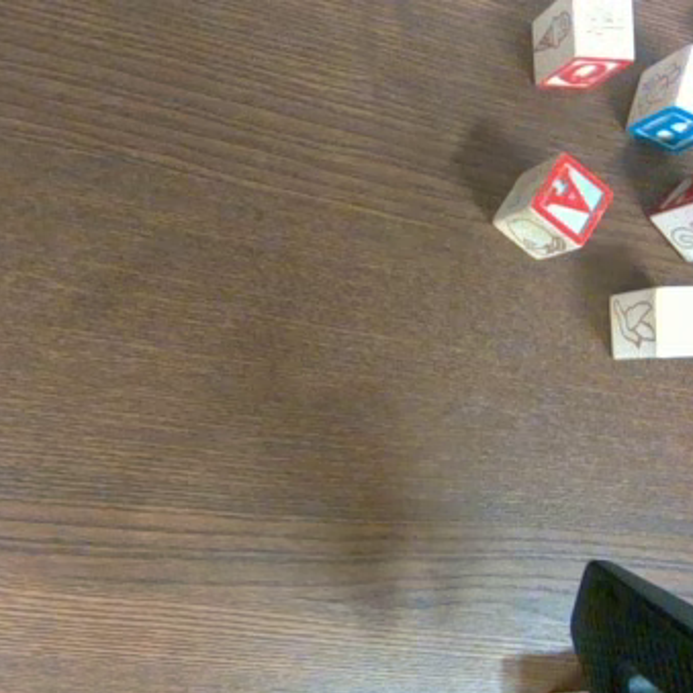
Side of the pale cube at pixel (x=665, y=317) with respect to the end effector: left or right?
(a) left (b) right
(b)
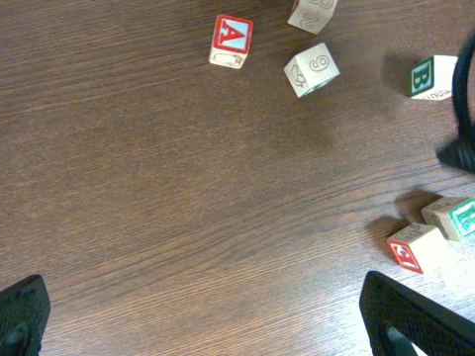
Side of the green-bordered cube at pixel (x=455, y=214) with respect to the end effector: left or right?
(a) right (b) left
(a)
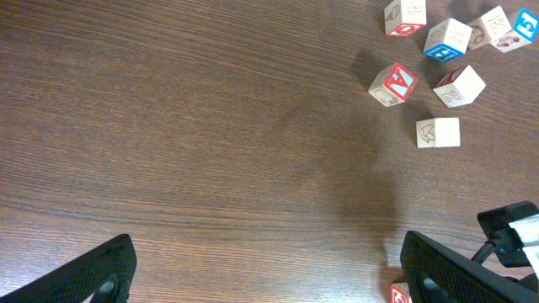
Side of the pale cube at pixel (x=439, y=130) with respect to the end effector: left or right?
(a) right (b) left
(a)
